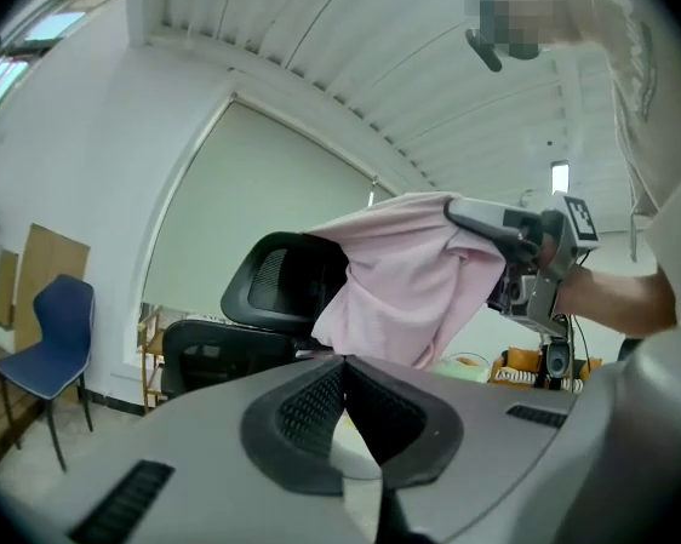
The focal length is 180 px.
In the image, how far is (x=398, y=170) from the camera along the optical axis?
2.031m

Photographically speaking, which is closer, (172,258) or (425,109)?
(172,258)

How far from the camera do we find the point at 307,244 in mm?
317

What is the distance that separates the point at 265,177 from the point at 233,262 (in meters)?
0.769

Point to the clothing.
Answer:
[406, 280]

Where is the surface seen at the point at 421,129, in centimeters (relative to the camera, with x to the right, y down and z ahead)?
(86.3, -153.1, 154.8)

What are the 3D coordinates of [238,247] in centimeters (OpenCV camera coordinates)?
(-79.6, -18.4, 130.8)

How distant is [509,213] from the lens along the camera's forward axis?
4.81 inches

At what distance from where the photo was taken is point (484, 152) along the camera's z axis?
1536 millimetres

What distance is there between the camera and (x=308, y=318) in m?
0.322

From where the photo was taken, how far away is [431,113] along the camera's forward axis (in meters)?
1.324

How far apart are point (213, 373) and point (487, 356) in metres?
3.784

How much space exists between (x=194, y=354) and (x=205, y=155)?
1.587 m

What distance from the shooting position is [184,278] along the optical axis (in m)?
1.085

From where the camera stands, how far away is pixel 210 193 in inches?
45.48

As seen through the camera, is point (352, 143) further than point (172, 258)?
Yes

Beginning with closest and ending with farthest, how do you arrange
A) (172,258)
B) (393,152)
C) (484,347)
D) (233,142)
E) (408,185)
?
(172,258)
(233,142)
(393,152)
(408,185)
(484,347)

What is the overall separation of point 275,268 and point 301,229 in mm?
1330
